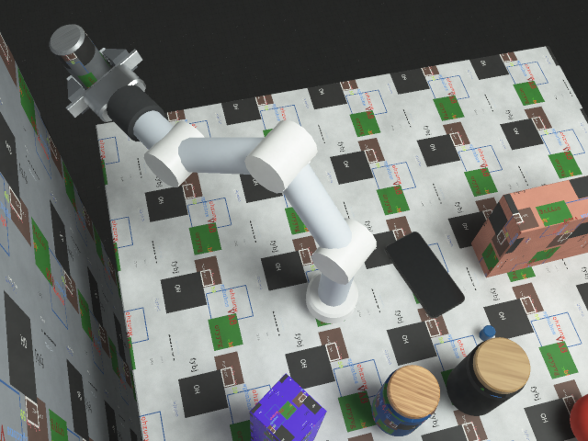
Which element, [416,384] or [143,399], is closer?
[416,384]

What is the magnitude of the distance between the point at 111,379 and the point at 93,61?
0.658 m

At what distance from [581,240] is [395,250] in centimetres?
28.8

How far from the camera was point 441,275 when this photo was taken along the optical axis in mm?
1087

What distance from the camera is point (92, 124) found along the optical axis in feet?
7.454

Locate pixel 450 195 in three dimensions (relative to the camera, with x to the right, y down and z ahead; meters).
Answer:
(0.271, -0.044, 1.166)

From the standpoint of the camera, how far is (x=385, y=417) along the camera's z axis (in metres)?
0.918

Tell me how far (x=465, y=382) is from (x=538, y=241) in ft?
0.804

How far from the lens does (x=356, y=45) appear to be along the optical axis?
8.159ft

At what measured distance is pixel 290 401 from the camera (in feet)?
2.601

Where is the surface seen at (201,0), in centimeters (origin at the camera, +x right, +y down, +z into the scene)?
(-35.0, -83.4, 255.2)

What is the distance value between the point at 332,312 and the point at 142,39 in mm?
1746

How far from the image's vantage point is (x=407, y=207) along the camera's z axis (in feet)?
3.775

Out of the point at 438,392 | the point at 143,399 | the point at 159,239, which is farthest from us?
the point at 159,239

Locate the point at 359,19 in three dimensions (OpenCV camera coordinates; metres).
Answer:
(0.248, -0.759, 2.546)

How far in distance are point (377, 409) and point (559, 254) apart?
40.8cm

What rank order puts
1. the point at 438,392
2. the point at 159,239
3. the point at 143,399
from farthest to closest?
the point at 159,239, the point at 143,399, the point at 438,392

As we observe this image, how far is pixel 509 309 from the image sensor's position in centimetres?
107.4

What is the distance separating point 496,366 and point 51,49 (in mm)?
738

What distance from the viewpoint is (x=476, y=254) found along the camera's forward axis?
1.113m

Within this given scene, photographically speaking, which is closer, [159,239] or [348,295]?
[348,295]

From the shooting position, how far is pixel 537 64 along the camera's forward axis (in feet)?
4.297
